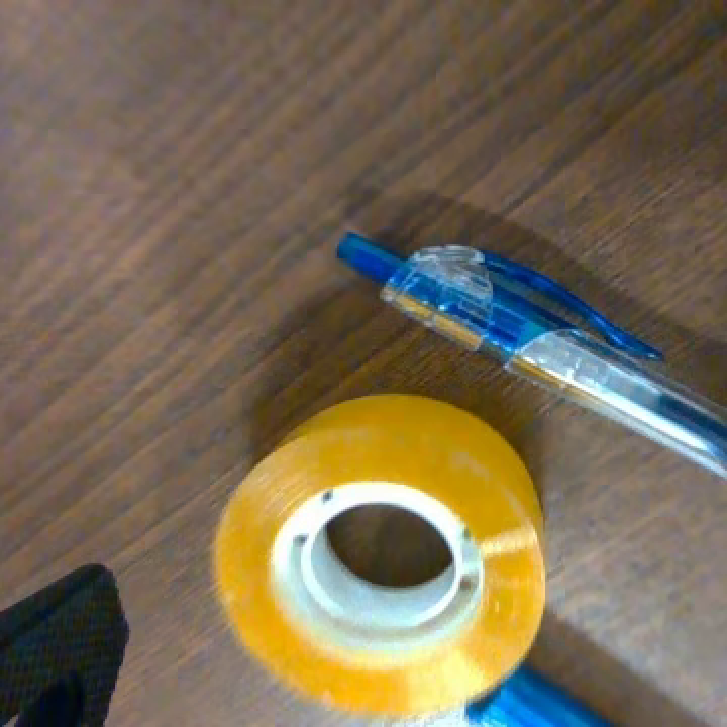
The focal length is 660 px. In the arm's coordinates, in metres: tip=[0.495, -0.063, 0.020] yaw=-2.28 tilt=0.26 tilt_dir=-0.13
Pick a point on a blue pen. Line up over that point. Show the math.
Blue pen: pixel (465, 291)
Spot straight below the gripper: (444, 546)
Offset right in the picture: about 0.001 m
Offset up in the picture: about 0.042 m
Picture right, in the arm's axes = (cos(yaw), sin(yaw)) = (cos(-2.28), sin(-2.28)) = (-0.651, -0.759)
Picture up, in the arm's axes = (-sin(yaw), cos(yaw)) = (0.759, -0.651)
Move = offset right * picture right + offset up * picture up = 0.001 * (-0.651, -0.759) + 0.042 * (0.759, -0.651) = (0.031, -0.028) m
Target = tip + move = (0.495, -0.063) + (0.031, -0.028) = (0.526, -0.091) m
Distance to move = sqrt(0.031^2 + (-0.028)^2) = 0.042 m
Lined up before the move (within 0.02 m)? 0.042 >= 0.02, so no
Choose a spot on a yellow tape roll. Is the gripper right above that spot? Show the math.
Yellow tape roll: pixel (392, 653)
Spot straight below the gripper: (444, 546)
Offset right in the picture: about -0.009 m
Offset up in the picture: about -0.019 m
Picture right, in the arm's axes = (cos(yaw), sin(yaw)) = (cos(-2.28), sin(-2.28)) = (-0.651, -0.759)
Picture up, in the arm's axes = (-sin(yaw), cos(yaw)) = (0.759, -0.651)
Move = offset right * picture right + offset up * picture up = -0.009 * (-0.651, -0.759) + (-0.019) * (0.759, -0.651) = (-0.009, 0.019) m
Target = tip + move = (0.495, -0.063) + (-0.009, 0.019) = (0.486, -0.044) m
Distance to move = sqrt((-0.009)^2 + 0.019^2) = 0.021 m
Lined up (within 0.02 m)? 0.021 >= 0.02, so no
